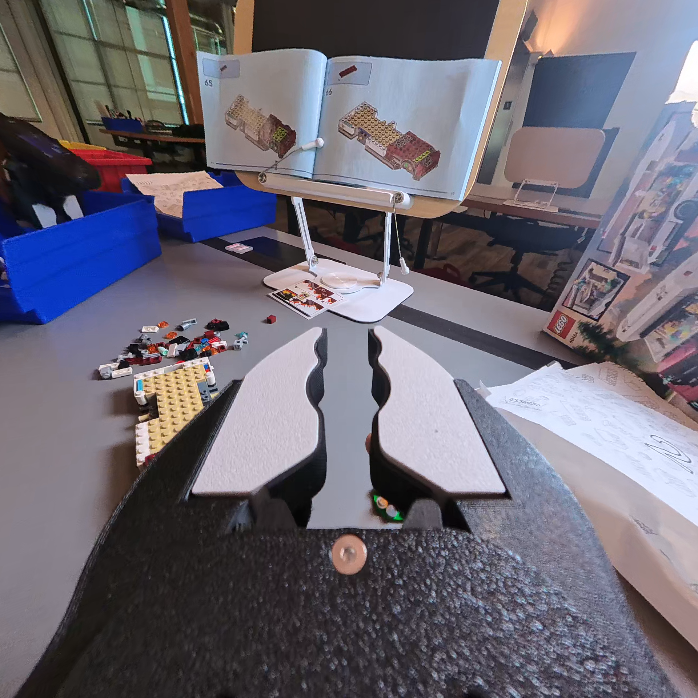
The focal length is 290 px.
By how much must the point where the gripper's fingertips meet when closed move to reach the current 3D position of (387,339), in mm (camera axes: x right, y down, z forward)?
(16, 4, -28)

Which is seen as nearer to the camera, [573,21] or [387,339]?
[387,339]

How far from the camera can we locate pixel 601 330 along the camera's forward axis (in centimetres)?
35.8

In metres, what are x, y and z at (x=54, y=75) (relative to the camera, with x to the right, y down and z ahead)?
(-4.754, -4.425, 4.730)

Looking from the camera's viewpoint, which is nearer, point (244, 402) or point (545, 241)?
point (244, 402)

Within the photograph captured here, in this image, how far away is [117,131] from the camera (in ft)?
9.45

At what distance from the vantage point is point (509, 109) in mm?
4430

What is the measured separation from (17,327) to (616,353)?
71.2 cm

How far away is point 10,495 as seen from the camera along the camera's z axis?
0.20 m

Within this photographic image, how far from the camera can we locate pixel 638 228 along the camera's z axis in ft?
1.03

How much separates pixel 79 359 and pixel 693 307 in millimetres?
621

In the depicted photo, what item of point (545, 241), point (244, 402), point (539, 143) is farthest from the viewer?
point (545, 241)

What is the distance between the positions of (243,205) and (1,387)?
0.58 meters

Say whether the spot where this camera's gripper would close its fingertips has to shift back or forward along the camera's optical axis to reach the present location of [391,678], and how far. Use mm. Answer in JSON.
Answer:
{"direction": "back", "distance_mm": 106}

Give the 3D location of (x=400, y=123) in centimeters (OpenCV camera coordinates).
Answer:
(5.8, -25.3, 32.9)

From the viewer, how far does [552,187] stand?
1.38m

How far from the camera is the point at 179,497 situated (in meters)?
0.06

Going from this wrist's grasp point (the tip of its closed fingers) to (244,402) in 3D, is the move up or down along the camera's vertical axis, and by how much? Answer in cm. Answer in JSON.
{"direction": "down", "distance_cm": 2.4}

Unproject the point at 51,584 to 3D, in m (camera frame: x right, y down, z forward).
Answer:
(-0.165, 0.130, 0.162)

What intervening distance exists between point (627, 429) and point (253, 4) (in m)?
0.60

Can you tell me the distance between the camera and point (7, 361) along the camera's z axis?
301mm

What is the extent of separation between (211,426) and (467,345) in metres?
0.36

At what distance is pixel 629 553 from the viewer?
183 mm

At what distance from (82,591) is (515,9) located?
1.560 feet

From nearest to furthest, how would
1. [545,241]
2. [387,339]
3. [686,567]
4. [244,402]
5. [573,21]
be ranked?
[244,402], [387,339], [686,567], [545,241], [573,21]

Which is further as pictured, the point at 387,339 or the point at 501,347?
the point at 501,347

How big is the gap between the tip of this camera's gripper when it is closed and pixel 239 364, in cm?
21.8
